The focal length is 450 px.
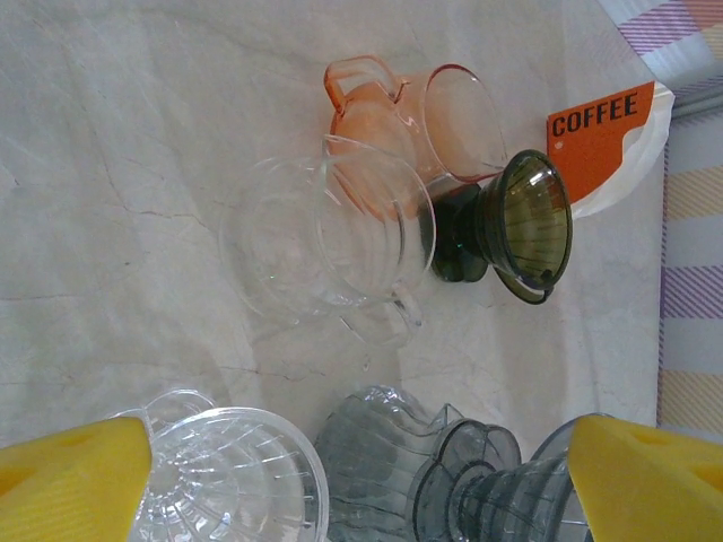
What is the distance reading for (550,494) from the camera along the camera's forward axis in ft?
0.574

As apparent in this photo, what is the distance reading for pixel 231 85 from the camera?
0.903 feet

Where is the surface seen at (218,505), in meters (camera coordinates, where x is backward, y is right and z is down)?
(-0.256, -0.079, 0.136)

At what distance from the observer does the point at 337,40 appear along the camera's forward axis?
1.077 feet

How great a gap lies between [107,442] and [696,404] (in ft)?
2.824

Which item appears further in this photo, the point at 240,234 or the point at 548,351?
the point at 548,351

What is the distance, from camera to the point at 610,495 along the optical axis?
8.0 cm

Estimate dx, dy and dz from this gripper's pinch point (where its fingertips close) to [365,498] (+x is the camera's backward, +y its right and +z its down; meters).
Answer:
(-0.158, 0.005, 0.093)

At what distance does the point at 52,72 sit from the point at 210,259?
0.395 ft

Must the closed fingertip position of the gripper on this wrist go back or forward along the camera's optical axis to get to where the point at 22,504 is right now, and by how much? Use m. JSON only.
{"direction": "back", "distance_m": 0.033}

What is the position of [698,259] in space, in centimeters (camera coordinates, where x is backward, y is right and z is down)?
(-73.4, 57.5, -2.3)

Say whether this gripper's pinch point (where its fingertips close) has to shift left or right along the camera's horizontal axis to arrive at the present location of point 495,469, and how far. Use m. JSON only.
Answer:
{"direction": "right", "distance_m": 0.080}

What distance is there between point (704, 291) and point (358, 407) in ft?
2.337

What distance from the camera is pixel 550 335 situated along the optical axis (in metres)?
0.494

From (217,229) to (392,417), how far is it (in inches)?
6.27

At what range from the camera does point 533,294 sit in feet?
1.224

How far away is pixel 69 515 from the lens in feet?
0.225

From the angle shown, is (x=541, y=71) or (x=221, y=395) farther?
(x=541, y=71)

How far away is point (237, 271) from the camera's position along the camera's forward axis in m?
0.272

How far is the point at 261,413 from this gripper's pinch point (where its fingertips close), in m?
0.108

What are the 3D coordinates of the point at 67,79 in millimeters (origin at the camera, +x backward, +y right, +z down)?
(-221, -145, -97)

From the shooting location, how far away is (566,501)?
169mm

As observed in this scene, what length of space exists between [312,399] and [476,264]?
191 millimetres

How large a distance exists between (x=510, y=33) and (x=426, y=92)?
0.956 feet

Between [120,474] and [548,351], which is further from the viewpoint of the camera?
[548,351]

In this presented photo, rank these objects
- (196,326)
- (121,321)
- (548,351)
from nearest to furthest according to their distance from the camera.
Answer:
(121,321)
(196,326)
(548,351)

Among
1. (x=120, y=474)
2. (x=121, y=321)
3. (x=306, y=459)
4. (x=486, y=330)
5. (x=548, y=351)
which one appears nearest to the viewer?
(x=120, y=474)
